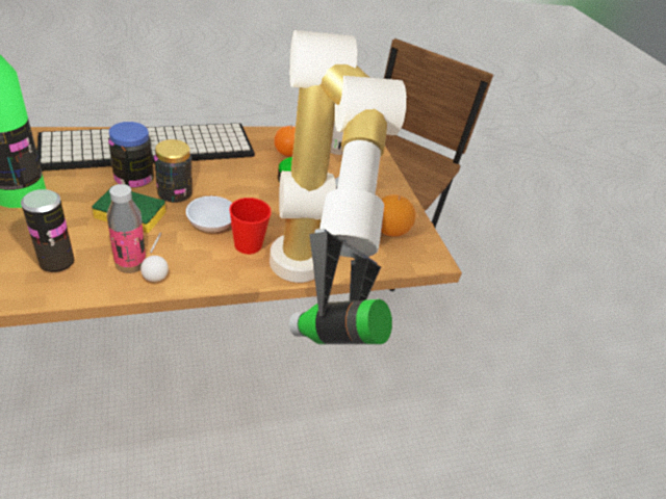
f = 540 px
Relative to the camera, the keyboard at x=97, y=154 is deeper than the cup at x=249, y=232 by 17.2 centimeters.
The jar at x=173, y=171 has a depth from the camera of 98.9 centimeters.
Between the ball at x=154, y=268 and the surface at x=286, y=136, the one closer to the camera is the ball at x=154, y=268.
